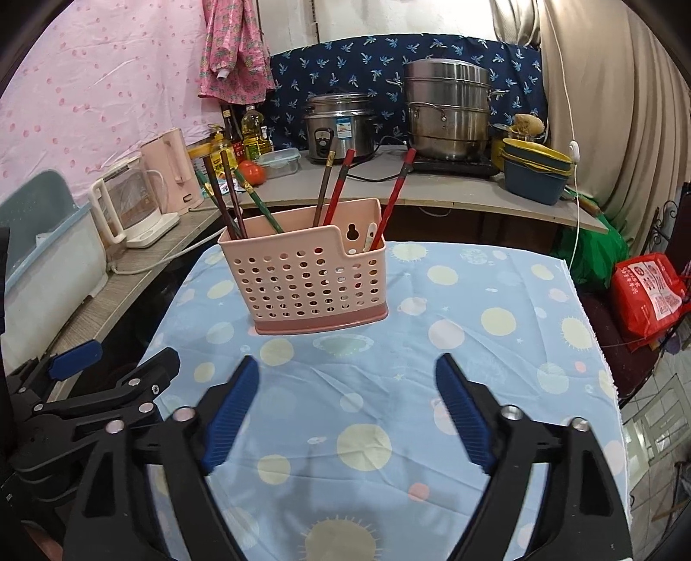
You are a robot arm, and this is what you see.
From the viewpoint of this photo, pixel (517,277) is 382 millimetres away.
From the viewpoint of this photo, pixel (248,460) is 219 millimetres away.
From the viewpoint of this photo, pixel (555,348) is 268 millimetres away.
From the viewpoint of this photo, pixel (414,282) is 400 millimetres away.
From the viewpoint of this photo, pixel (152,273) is 416 millimetres away.
